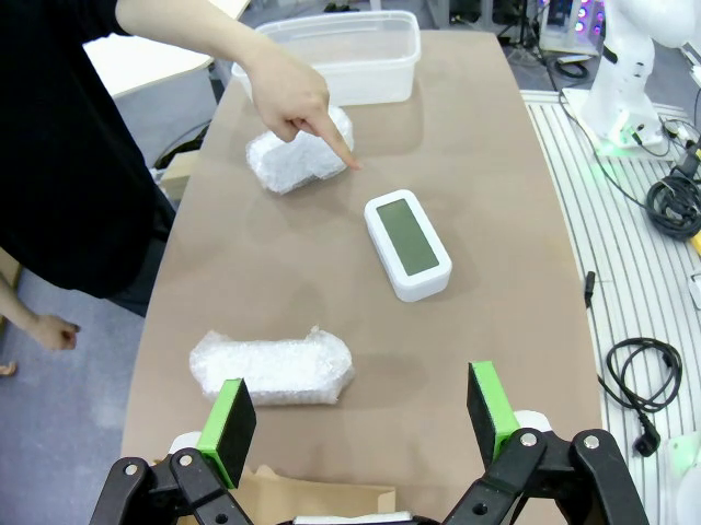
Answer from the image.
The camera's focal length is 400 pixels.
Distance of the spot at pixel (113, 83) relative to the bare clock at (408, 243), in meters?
1.025 m
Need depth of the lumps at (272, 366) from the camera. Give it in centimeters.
38.2 cm
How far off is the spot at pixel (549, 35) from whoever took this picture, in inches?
79.4 in
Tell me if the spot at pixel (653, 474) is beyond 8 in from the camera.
yep
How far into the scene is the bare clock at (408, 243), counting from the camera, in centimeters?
47.2 cm
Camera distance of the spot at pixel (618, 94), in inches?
25.3 in
